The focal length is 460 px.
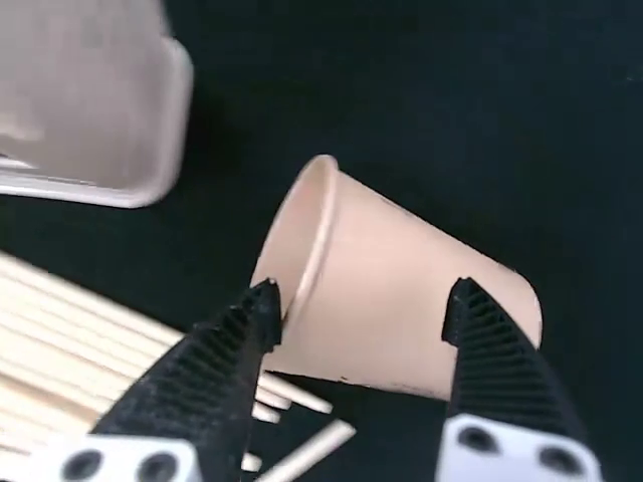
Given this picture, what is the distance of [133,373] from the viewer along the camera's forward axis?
0.584ft

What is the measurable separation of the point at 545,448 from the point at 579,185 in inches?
6.52

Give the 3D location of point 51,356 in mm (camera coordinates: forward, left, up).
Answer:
(175, 101, -47)

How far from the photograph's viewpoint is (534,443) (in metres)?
0.075

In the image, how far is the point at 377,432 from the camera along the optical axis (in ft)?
0.627

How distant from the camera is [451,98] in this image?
20.2 cm

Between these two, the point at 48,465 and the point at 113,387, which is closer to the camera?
the point at 48,465

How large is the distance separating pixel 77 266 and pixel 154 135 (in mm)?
60

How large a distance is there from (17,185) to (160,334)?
3.13 inches

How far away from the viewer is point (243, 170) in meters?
0.190

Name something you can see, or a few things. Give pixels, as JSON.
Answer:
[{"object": "paper cup", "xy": [391, 291]}]

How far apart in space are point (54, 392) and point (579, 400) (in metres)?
0.219

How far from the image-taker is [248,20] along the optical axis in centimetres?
19.3

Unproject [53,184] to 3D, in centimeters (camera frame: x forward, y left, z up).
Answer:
(17.7, 10.1, 2.0)

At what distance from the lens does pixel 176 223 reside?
0.608 ft

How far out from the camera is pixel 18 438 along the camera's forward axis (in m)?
0.172
